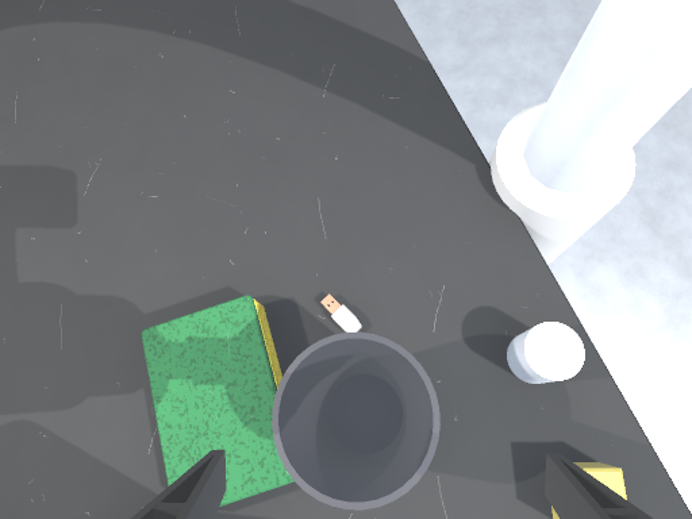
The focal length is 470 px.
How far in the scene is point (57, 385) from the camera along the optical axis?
31.8 centimetres

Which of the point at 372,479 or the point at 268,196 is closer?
the point at 372,479

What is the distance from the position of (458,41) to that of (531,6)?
0.730ft

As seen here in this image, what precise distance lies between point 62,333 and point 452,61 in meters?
1.165

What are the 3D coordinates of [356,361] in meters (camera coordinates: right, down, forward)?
(0.006, 0.058, 0.265)

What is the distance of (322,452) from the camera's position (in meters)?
0.251

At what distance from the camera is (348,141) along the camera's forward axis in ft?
1.161

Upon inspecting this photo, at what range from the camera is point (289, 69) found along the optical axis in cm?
37.8

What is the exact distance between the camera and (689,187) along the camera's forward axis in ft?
3.502

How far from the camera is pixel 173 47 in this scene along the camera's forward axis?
0.396m

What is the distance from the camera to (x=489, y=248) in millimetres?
319

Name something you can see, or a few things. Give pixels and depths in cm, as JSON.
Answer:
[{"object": "plug", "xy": [341, 315], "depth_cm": 30.4}, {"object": "cylinder", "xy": [546, 353], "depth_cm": 25.7}, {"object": "sponge", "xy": [218, 393], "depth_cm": 27.5}, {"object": "cup", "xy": [356, 421], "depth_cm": 29.0}]

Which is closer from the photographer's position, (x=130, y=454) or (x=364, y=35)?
(x=130, y=454)

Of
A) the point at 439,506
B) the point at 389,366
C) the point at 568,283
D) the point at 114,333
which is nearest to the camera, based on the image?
the point at 389,366

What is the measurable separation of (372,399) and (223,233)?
158 millimetres

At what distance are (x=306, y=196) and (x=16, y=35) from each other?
31.3 cm

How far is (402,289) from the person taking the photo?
1.037ft

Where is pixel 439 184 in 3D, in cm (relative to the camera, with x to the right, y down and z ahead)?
(6.8, -5.4, 33.6)
